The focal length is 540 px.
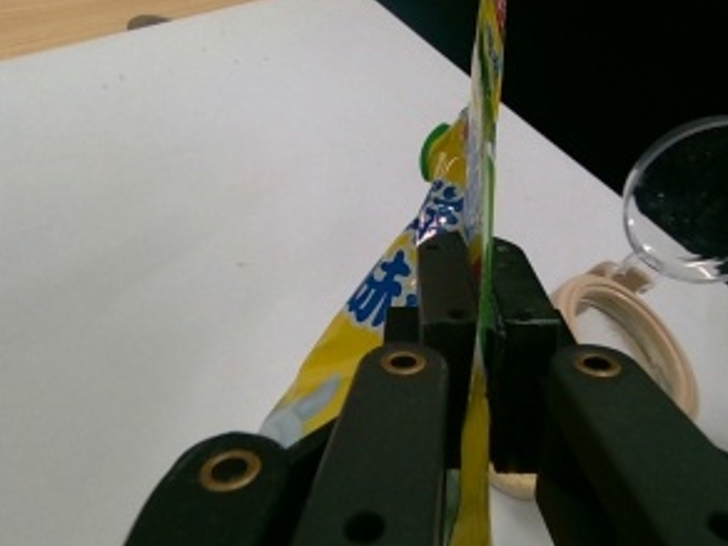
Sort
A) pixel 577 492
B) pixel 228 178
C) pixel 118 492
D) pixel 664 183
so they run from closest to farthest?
1. pixel 577 492
2. pixel 118 492
3. pixel 664 183
4. pixel 228 178

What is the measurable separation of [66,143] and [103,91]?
0.049 metres

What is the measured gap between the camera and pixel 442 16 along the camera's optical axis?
0.629 m

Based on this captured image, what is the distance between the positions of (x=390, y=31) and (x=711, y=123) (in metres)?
0.351

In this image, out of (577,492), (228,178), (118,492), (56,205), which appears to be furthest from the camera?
(228,178)

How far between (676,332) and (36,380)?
17.00 inches

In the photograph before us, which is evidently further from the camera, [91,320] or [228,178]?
[228,178]

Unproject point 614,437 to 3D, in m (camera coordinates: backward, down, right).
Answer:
(-0.058, 0.018, 0.028)

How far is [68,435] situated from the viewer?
20.9 centimetres

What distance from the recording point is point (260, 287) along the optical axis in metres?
0.282

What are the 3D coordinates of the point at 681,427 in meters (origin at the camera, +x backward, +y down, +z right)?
(-0.059, 0.018, 0.036)

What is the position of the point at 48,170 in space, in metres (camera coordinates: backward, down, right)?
(-0.272, -0.049, -0.150)

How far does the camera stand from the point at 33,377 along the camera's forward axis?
0.706 feet

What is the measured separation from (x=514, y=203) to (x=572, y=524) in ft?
1.262

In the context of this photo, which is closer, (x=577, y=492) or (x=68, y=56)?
(x=577, y=492)

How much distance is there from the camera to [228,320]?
0.865 feet

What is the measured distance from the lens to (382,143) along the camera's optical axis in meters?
0.400

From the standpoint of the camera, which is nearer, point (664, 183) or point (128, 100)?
point (664, 183)

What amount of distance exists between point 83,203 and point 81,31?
162mm

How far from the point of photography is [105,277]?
251mm

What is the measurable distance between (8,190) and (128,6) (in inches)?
8.23

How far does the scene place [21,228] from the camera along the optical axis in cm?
24.9

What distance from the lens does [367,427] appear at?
63 millimetres
